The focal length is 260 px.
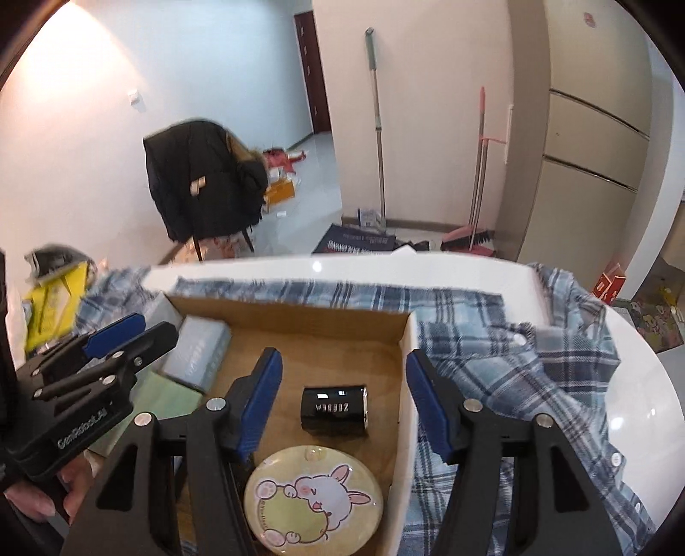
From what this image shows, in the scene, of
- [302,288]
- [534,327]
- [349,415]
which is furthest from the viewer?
[302,288]

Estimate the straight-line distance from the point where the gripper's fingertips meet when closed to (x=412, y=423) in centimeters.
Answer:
5.3

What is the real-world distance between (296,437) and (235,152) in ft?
4.242

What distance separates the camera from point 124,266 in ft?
4.361

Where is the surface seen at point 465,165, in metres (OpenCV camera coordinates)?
(0.649, -0.629, 1.162)

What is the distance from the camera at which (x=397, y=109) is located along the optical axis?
107.1 cm

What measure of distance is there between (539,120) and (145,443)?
3.759 feet

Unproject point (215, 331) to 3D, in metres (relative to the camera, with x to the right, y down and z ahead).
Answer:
(-0.111, 0.041, 0.212)

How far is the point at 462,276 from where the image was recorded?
0.260 m

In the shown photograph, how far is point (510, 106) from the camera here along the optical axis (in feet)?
2.801

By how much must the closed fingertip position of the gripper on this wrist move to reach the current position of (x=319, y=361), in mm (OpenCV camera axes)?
(-19, 24, 74)

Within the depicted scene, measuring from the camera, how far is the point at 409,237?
146.8cm

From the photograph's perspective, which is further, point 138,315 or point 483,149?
point 483,149

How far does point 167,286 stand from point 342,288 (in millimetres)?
242

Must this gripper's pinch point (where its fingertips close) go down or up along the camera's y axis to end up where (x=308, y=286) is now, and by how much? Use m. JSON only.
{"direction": "up", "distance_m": 0.035}

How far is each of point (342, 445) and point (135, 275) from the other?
1.320 ft

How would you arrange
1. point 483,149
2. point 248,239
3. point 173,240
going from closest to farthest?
1. point 483,149
2. point 173,240
3. point 248,239

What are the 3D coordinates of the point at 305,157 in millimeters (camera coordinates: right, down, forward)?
(-431, -1564, 2917)

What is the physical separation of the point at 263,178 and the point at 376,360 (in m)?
1.242

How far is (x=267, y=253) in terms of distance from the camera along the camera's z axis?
1.609 meters

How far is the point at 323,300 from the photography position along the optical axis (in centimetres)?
25.9

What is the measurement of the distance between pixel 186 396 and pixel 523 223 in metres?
1.192

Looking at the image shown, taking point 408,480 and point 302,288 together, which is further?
point 302,288

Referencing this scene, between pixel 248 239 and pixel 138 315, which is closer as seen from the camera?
pixel 138 315

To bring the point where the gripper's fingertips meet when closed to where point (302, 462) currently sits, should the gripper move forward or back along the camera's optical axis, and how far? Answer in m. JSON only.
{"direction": "back", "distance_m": 0.018}

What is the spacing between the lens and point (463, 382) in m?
0.173

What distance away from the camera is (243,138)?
229.0cm
